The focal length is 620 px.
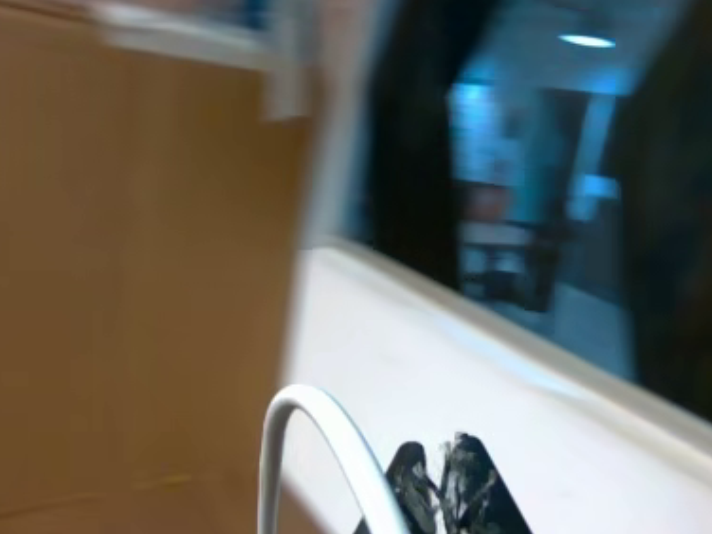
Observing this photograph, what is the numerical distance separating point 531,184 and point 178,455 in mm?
627

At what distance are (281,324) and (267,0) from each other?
1.436ft

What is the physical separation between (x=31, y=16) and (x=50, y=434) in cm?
49.1

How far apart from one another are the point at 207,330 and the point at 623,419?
57.7 centimetres

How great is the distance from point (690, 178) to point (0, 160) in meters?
0.691

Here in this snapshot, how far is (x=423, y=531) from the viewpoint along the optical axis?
2.68 inches

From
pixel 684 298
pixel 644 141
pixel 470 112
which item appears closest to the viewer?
pixel 684 298

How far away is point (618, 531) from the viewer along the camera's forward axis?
1.552 feet

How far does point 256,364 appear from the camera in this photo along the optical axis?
927mm

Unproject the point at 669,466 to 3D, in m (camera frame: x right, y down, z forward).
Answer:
(0.238, 0.152, 0.438)

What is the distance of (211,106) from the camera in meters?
0.782

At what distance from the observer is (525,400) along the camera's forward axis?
56.2 cm

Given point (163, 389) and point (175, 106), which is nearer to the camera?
point (175, 106)

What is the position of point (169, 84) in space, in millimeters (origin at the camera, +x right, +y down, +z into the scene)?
(-214, -213, 751)

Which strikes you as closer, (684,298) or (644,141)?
(684,298)

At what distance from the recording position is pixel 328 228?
0.907 metres

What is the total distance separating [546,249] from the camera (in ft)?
2.049

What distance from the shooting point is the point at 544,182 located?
631mm

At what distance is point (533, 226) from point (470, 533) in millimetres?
605

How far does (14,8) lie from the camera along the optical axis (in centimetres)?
66.2

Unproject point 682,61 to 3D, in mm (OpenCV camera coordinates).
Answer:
(294, -185, 525)

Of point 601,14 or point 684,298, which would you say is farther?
point 601,14

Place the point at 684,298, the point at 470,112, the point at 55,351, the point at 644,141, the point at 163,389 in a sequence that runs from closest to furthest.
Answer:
the point at 684,298 → the point at 644,141 → the point at 470,112 → the point at 55,351 → the point at 163,389
